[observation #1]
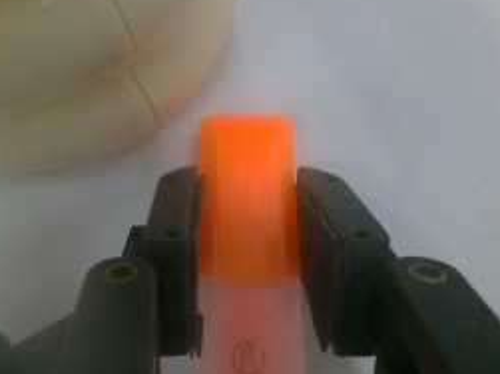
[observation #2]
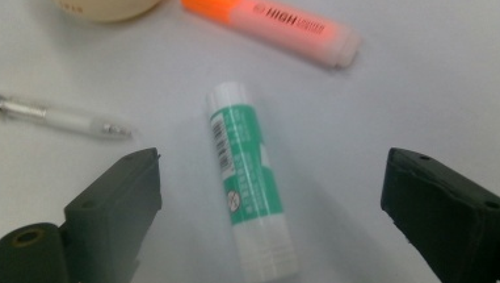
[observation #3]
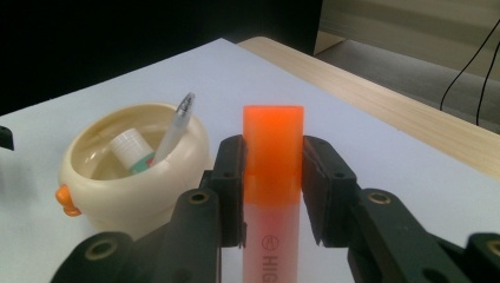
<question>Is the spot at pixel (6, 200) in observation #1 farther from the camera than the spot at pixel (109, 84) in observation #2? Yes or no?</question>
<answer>No.</answer>
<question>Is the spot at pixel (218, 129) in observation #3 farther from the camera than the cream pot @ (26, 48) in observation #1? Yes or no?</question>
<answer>Yes.</answer>
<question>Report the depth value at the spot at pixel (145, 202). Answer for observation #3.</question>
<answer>About 151 millimeters.</answer>
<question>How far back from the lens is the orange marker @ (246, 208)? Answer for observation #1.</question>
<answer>About 84 millimeters.</answer>
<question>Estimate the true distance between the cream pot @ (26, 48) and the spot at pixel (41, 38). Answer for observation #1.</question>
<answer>About 3 millimeters.</answer>
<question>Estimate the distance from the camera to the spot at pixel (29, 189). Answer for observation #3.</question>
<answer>About 279 millimeters.</answer>
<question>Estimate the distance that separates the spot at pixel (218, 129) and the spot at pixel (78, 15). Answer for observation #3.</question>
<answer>About 571 millimeters.</answer>
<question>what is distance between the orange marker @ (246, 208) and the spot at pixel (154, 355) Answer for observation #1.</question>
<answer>About 37 millimeters.</answer>
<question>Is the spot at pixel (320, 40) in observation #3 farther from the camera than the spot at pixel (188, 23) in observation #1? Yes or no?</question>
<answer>Yes.</answer>
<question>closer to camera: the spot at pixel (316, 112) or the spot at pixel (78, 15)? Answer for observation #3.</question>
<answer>The spot at pixel (316, 112).</answer>
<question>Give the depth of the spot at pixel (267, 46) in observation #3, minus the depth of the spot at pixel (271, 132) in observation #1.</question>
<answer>457 millimeters.</answer>
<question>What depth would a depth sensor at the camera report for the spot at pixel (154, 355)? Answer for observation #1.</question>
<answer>About 52 millimeters.</answer>
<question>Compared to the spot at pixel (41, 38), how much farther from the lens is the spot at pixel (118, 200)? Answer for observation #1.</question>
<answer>About 51 millimeters.</answer>
